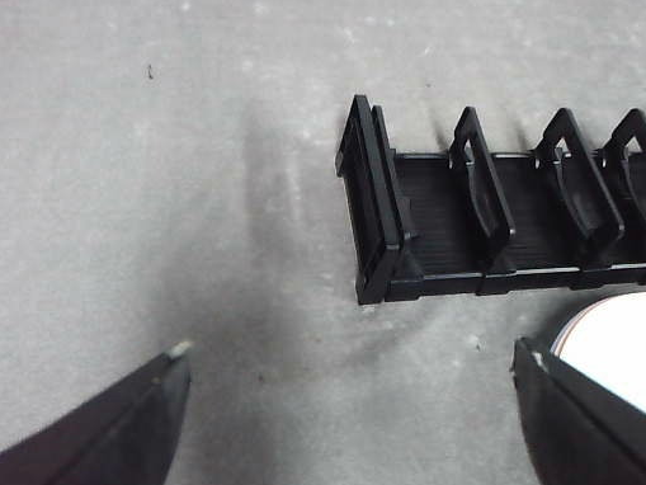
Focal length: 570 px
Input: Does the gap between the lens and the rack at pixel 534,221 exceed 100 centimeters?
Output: no
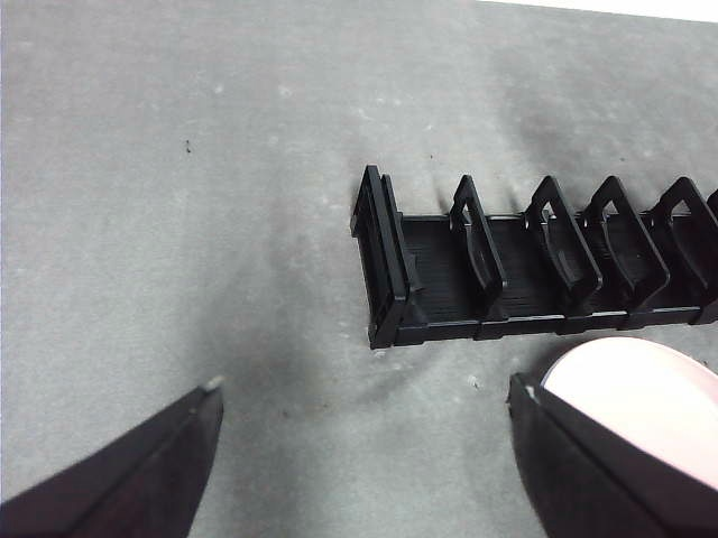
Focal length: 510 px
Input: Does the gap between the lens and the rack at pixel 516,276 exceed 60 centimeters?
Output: no
